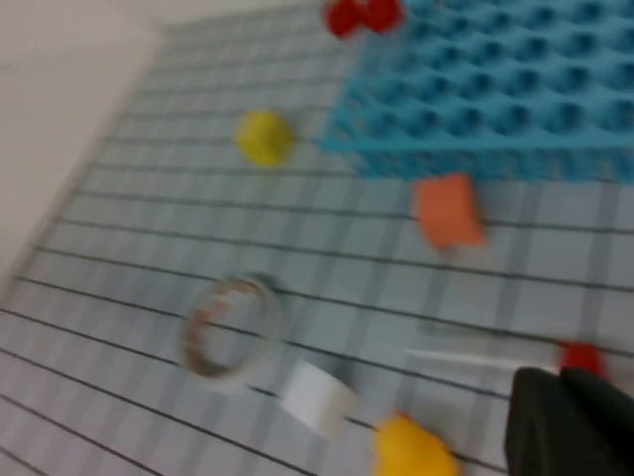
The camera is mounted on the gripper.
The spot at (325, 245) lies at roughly 47.6cm from the camera.
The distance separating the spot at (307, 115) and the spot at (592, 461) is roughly 52.6cm.
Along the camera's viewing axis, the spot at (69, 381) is 53.2cm out.
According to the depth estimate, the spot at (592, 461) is 8.0cm from the camera.
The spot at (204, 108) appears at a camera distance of 68.0cm.
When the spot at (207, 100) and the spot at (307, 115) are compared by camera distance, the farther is the spot at (207, 100).
